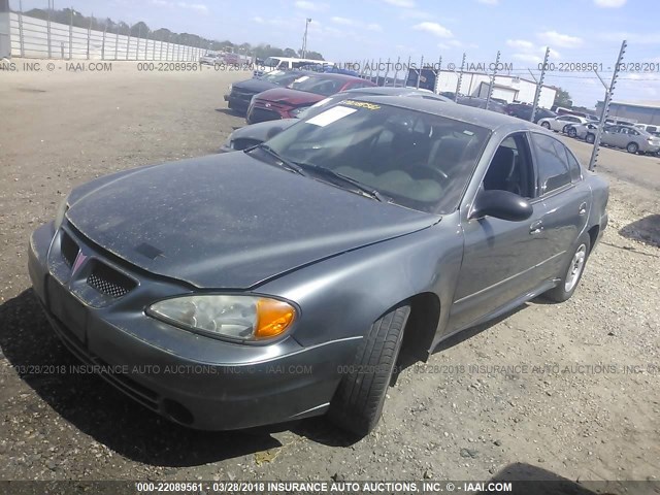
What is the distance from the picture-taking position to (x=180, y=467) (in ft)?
8.08

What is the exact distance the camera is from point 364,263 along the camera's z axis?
2602mm

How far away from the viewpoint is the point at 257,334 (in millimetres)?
2299

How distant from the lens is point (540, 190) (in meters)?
4.14

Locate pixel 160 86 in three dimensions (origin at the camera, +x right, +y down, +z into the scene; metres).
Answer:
(-6.77, -6.44, 22.44)

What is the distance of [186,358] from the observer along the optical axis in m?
2.21

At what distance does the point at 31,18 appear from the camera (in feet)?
88.8

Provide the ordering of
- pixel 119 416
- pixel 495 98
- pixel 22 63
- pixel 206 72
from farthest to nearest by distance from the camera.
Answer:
pixel 206 72
pixel 495 98
pixel 22 63
pixel 119 416

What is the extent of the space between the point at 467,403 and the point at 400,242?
124 centimetres

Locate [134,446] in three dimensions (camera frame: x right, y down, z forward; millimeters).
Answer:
(-874, 888, 2514)

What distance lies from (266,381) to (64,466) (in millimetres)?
918

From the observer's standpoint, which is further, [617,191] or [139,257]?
[617,191]

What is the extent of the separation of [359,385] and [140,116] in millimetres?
11237

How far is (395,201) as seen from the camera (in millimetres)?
3254

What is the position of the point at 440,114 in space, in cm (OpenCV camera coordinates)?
(76, -91, 387)

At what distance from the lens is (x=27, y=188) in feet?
19.2

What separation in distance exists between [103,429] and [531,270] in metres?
3.02

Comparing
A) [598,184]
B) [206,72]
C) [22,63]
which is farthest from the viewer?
[206,72]

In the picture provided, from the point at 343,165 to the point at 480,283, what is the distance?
1.12m

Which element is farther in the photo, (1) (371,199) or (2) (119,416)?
(1) (371,199)

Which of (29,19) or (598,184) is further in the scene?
(29,19)

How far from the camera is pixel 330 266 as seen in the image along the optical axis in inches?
98.5

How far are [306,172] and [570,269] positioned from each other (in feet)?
9.41
